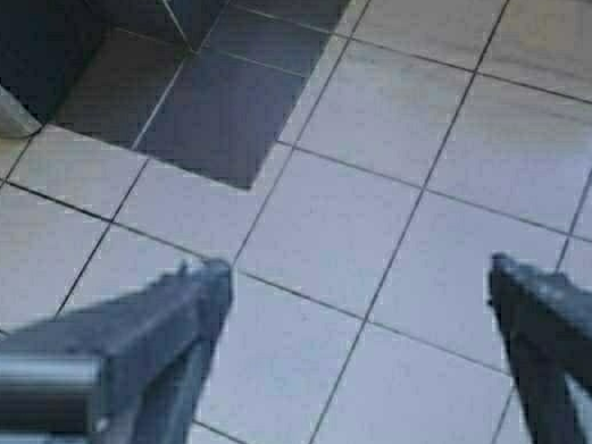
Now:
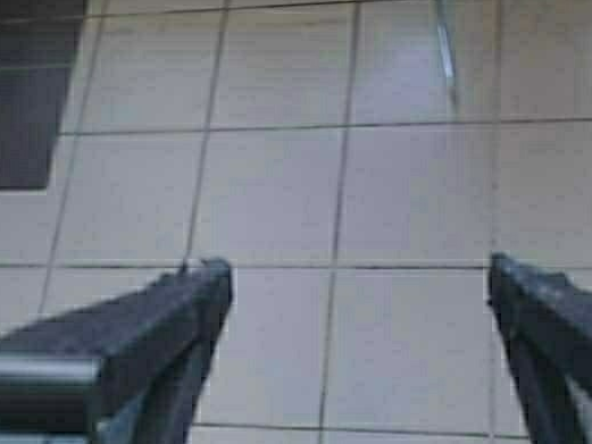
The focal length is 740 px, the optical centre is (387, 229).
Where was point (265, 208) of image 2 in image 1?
[458, 290]
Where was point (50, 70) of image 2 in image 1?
[284, 75]
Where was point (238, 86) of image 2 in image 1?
[465, 155]
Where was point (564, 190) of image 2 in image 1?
out of view
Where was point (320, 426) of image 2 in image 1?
out of view
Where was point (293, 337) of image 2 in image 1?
[449, 435]
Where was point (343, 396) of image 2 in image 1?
out of view
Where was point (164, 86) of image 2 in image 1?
[391, 129]
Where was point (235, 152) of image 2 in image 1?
[444, 222]
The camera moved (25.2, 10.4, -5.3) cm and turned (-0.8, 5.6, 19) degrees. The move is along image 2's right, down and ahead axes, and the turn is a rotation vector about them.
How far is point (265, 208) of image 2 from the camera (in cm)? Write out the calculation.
In image 1: (458, 290)
Lens distortion: small
Without the rotation = (458, 290) rotated by (0.8, -5.6, -19) degrees = (401, 265)
Shift in x = 401 - 265 = 136 px
Pixels from centre = 401 - 387 = 14 px
Depth = (focal length × move right - pixels from centre × move ahead) / shift = (740 × 25.2 - 14 × (-5.3)) / 136 = (18648 - (-74.2)) / 136 = 18722.2 / 136 = 137.7 cm
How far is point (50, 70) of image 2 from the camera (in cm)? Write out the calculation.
In image 1: (284, 75)
Lens distortion: small
Without the rotation = (284, 75) rotated by (0.8, -5.6, -19) degrees = (162, 116)
Shift in x = 162 - 50 = 112 px
Pixels from centre = 162 - 387 = -225 px
Depth = (focal length × move right - pixels from centre × move ahead) / shift = (740 × 25.2 - (-225) × (-5.3)) / 112 = (18648 - 1192.5) / 112 = 17455.5 / 112 = 155.9 cm
